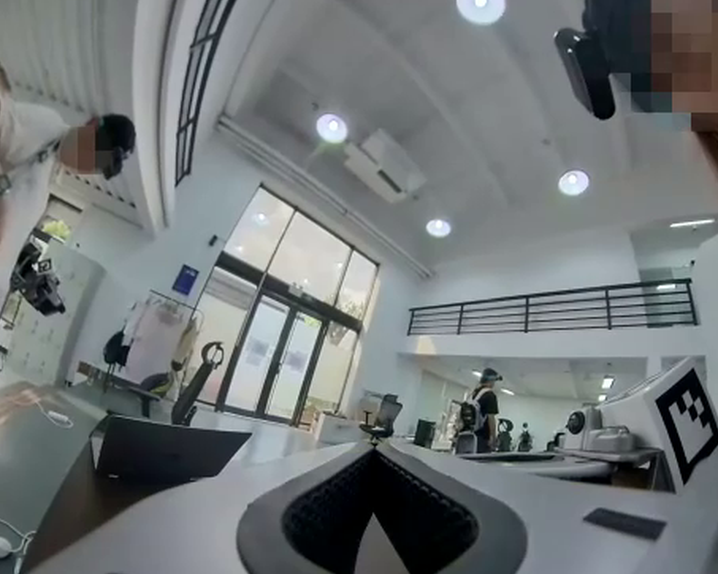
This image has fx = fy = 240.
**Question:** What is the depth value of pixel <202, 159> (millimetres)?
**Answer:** The depth is 3675 millimetres.

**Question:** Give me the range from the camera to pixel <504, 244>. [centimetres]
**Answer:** About 508.5 centimetres from the camera.

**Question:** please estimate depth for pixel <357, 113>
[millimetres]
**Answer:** 4141 millimetres from the camera.

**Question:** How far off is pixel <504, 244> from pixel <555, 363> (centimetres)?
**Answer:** Approximately 290.8 centimetres.

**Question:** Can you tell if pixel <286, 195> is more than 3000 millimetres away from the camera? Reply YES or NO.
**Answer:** YES.

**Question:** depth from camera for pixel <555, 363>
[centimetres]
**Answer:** That's 335.0 centimetres.

